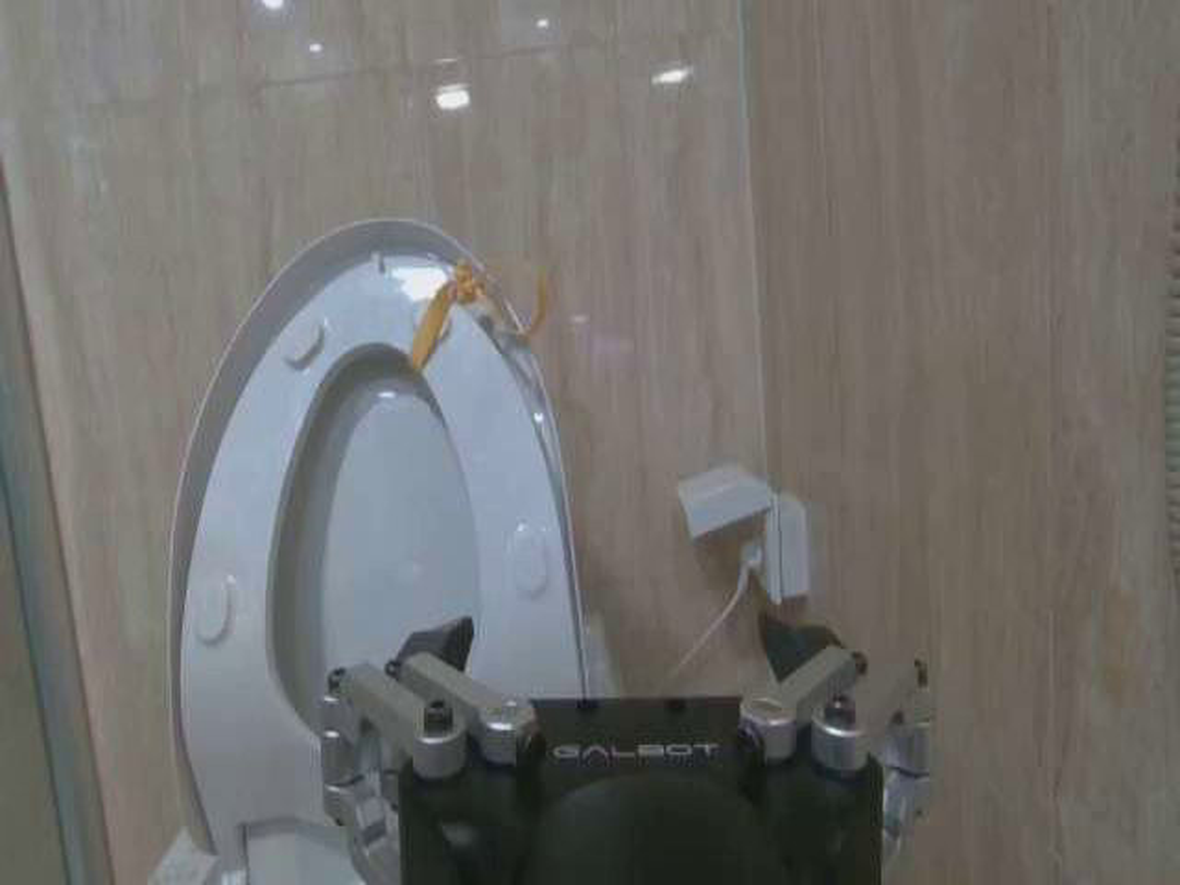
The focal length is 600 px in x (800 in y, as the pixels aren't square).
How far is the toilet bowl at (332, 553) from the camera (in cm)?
57.4
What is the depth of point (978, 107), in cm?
42.9
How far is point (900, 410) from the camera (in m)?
0.567
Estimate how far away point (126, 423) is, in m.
0.867
